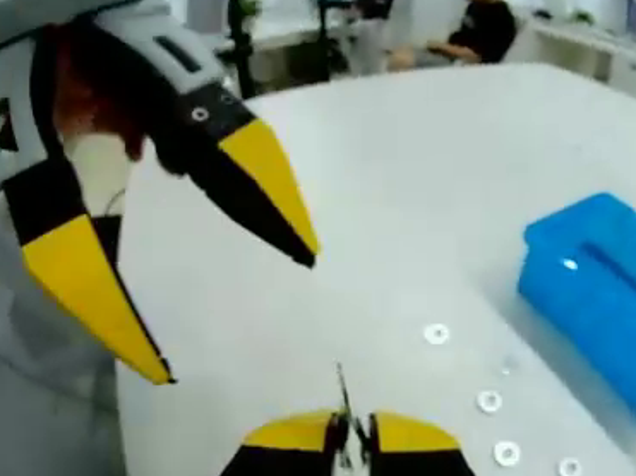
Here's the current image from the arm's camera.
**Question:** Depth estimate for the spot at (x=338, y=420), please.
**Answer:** Approximately 9.3 centimeters.

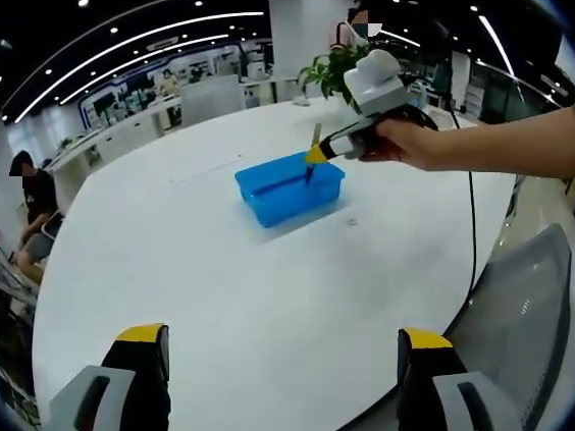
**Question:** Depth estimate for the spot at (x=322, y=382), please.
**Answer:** Approximately 17.4 centimeters.

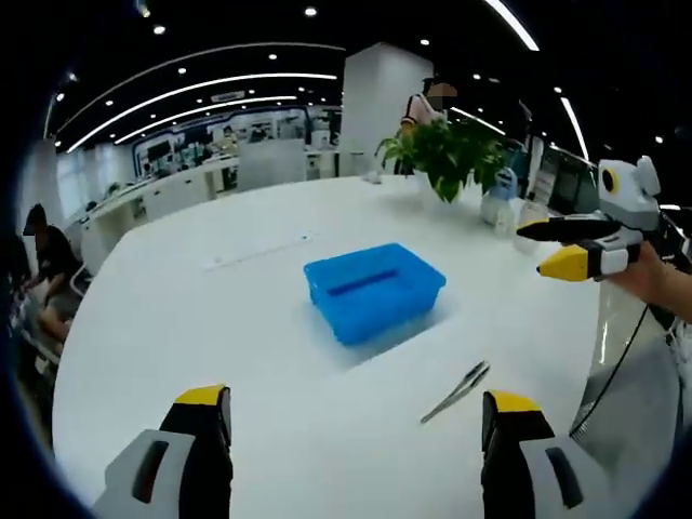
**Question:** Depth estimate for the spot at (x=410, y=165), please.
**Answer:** Approximately 63.2 centimeters.

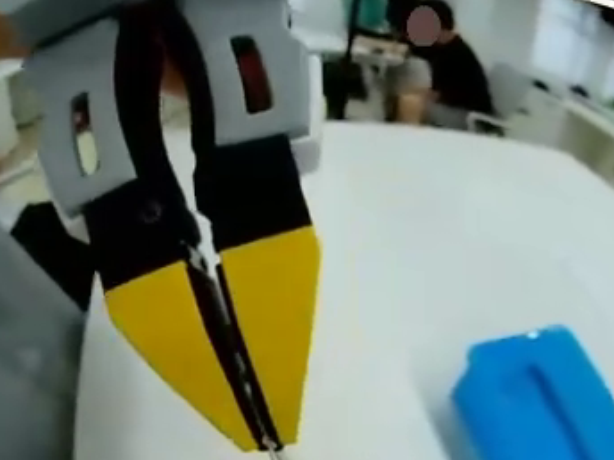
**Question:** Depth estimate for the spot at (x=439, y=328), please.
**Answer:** Approximately 32.7 centimeters.

